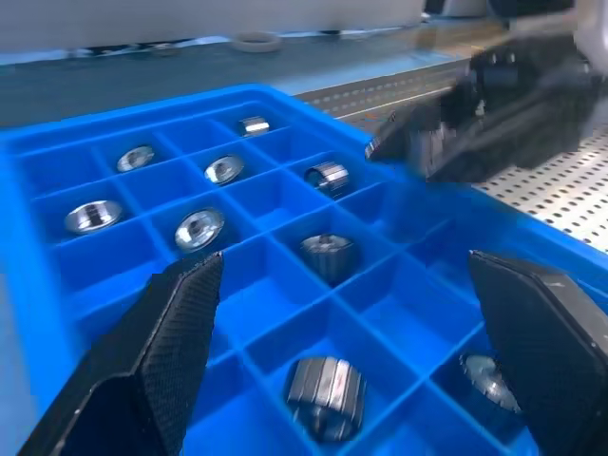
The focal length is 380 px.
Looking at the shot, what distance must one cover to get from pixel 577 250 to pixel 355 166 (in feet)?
0.502

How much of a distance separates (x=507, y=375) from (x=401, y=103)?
1.608 ft

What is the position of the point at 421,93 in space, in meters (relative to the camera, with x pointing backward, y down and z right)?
(-0.545, -0.200, 0.170)

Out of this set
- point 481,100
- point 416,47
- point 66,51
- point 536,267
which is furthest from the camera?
point 416,47

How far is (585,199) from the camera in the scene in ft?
1.114

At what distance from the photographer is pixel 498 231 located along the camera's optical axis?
218 millimetres

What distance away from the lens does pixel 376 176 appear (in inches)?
10.87

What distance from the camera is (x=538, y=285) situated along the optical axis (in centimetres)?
7.6

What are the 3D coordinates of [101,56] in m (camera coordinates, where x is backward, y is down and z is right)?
(-0.604, -0.285, -0.336)

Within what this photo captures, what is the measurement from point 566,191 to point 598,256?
19.4 cm

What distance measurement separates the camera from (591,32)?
17.2 cm

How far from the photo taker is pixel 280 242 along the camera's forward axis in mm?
230

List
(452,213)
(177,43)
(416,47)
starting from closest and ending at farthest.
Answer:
(452,213) < (177,43) < (416,47)

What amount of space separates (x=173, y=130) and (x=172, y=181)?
2.50 inches

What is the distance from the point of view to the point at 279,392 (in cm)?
17.6

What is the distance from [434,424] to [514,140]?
0.126 m

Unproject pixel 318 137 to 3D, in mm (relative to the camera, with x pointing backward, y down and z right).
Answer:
(-313, -78, 11)

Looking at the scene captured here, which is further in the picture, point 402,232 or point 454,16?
point 454,16

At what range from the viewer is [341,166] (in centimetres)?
28.8

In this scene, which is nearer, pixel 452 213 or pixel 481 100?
pixel 481 100

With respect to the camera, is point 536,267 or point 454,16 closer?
point 536,267

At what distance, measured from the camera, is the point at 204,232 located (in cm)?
23.3
